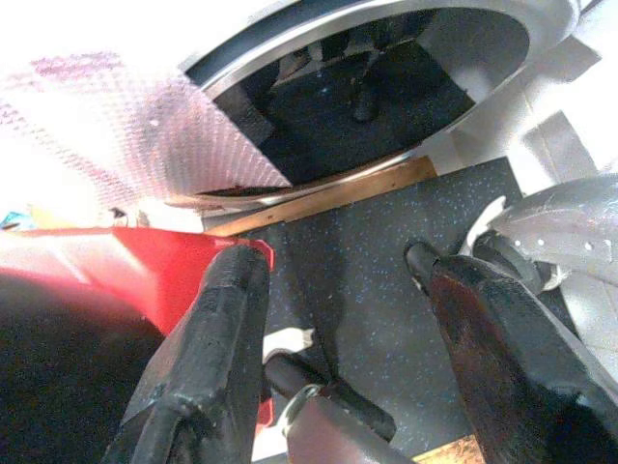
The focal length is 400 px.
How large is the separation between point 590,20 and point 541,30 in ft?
0.524

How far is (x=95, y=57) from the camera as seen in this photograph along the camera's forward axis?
22.6 cm

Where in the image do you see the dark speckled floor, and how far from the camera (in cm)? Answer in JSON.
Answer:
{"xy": [358, 291], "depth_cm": 72.7}

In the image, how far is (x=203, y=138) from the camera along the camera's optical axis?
321 millimetres

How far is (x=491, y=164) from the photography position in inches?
30.34

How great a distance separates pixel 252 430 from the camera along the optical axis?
75mm

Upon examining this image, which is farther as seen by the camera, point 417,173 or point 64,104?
point 417,173

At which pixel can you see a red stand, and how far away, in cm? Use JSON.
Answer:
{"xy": [125, 271], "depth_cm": 28.6}

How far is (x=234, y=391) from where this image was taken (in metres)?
0.061

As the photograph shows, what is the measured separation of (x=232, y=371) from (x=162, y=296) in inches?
10.01

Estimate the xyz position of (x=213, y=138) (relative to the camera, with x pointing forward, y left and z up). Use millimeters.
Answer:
(320, 80, 75)

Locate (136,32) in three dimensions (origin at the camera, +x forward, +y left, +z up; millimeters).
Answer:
(227, 102, 116)

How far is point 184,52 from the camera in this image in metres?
0.258

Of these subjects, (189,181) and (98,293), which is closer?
(98,293)

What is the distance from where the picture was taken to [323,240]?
74.0 cm

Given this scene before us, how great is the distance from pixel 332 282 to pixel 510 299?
664 millimetres

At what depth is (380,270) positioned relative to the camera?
0.734 metres

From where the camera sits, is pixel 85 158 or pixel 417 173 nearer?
pixel 85 158

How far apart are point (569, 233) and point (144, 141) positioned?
1.135ft
